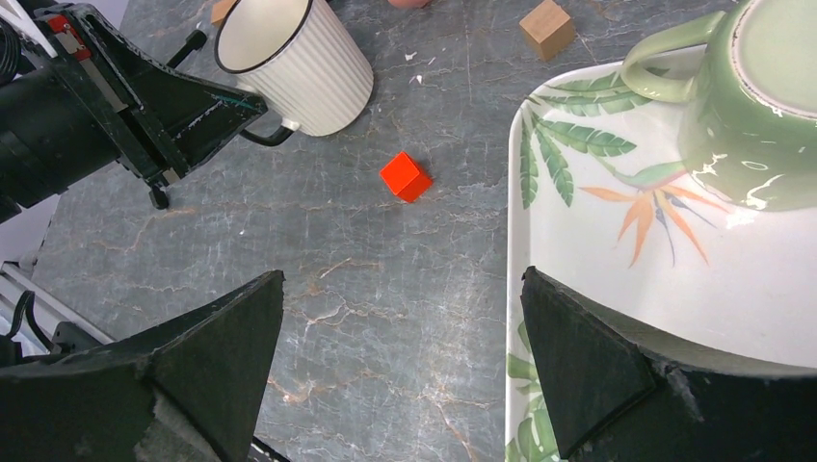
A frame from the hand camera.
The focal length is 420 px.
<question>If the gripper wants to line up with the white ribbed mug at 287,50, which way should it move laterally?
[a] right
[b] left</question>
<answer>[b] left</answer>
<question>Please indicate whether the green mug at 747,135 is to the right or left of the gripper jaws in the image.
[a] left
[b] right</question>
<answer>[b] right</answer>
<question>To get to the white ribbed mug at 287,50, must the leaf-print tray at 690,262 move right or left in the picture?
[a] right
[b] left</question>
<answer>[b] left</answer>
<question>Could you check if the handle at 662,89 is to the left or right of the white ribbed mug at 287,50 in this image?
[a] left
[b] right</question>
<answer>[b] right</answer>
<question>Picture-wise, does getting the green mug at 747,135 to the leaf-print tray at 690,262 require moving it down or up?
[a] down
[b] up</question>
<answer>[a] down</answer>
